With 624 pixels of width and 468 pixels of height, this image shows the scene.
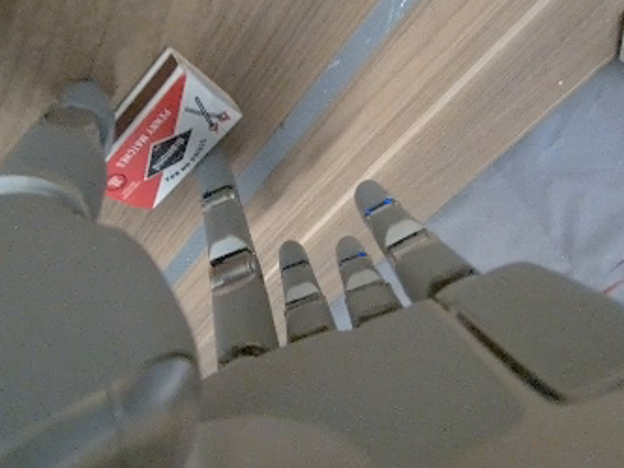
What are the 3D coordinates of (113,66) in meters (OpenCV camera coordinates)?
(-0.063, -0.049, 0.124)

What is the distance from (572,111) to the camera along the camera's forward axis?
396 mm

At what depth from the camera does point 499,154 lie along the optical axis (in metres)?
0.408

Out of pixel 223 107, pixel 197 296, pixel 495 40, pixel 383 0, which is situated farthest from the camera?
pixel 197 296

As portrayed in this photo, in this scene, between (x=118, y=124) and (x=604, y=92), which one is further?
(x=604, y=92)

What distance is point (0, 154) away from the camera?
0.123 m

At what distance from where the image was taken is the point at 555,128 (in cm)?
40.1

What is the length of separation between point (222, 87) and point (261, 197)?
0.271ft

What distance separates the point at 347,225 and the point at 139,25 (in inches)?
9.15

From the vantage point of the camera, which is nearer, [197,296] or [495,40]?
[495,40]

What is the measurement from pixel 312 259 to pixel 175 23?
23.2 cm

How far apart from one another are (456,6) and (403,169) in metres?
0.120

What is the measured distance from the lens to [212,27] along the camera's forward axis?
13.6 cm

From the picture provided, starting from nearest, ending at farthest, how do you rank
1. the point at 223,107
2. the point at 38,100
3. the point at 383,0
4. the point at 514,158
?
the point at 38,100 → the point at 223,107 → the point at 383,0 → the point at 514,158

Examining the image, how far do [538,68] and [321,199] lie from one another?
17.2 cm

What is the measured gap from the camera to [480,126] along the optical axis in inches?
13.07

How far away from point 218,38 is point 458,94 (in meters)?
0.180

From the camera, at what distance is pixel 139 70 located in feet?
0.430

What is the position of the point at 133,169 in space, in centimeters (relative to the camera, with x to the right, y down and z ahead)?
(-6.6, -2.2, 14.5)

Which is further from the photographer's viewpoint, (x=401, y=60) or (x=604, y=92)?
(x=604, y=92)

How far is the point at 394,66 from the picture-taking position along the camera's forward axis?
212 millimetres

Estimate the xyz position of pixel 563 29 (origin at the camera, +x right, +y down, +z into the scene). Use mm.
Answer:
(154, -118, 286)

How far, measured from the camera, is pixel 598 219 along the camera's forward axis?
381mm
